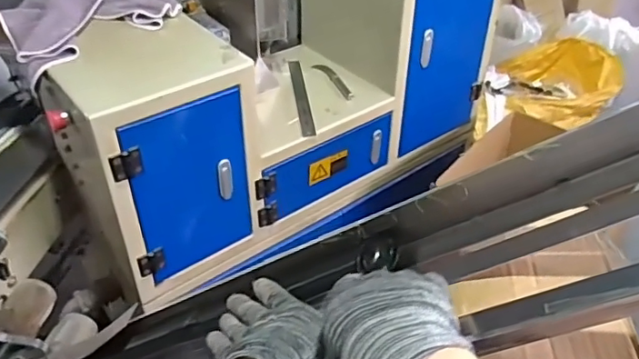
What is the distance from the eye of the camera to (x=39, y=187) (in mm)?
1125

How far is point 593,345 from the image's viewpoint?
35.6 cm

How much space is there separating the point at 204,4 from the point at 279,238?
574mm

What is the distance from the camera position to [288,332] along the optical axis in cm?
38.5

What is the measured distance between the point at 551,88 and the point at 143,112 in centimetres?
131.0

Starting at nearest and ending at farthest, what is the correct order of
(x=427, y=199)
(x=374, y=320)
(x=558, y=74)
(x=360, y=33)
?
(x=374, y=320), (x=427, y=199), (x=360, y=33), (x=558, y=74)

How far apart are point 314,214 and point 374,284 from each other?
0.909 metres

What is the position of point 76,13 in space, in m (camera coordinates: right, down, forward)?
(-0.468, -0.322, 1.046)

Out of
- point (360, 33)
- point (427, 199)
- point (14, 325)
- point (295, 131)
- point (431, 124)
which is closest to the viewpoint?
point (427, 199)

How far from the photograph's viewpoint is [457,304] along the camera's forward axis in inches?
16.07

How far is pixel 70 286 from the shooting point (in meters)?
1.635

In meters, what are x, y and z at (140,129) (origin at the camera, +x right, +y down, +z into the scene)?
(-0.281, -0.080, 0.859)

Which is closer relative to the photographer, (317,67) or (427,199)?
(427,199)

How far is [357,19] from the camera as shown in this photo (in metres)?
1.256

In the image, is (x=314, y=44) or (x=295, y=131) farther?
(x=314, y=44)

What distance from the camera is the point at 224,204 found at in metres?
1.071

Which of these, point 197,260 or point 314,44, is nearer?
point 197,260

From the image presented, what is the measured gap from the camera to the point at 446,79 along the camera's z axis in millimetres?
1332

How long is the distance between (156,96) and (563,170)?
2.136 feet

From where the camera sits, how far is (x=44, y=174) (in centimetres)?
116.6

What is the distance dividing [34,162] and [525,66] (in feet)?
4.821

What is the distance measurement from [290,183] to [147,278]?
1.113ft

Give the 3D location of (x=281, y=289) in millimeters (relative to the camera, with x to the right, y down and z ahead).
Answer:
(-34, 97, 490)
